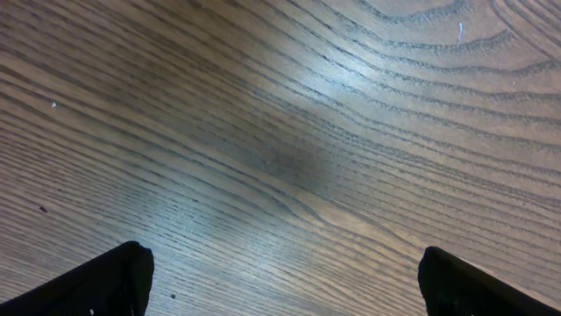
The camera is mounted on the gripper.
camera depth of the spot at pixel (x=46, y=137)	14.6 centimeters
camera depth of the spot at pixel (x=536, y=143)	16.3 centimeters
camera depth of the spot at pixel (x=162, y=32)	13.4 centimeters
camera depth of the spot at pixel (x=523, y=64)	14.8 centimeters
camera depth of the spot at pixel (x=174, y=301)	18.6 centimeters
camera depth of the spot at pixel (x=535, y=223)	18.2 centimeters
